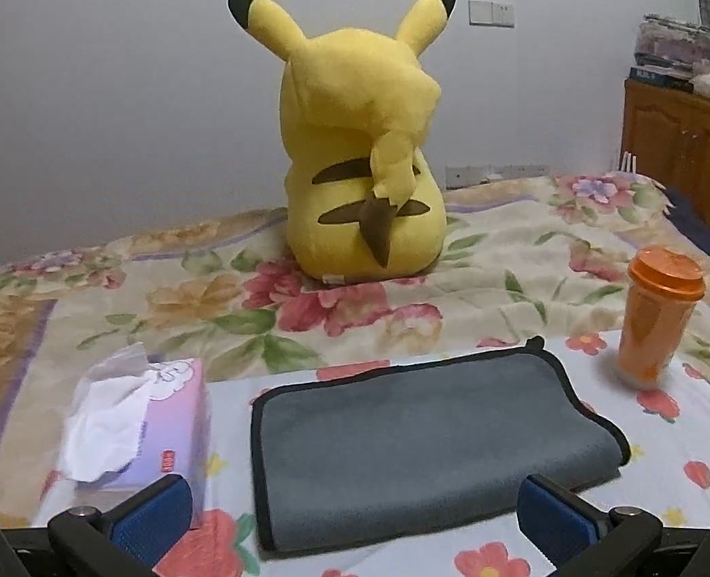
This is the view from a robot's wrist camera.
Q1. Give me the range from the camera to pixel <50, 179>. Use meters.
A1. About 1.488 meters

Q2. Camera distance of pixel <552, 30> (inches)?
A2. About 61.7 inches

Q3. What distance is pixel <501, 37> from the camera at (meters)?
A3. About 1.568 meters

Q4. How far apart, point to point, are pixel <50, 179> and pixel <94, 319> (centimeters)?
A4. About 114.0 centimeters

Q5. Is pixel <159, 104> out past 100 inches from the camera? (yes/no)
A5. No

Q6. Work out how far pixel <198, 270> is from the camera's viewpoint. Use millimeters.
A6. About 802 millimeters

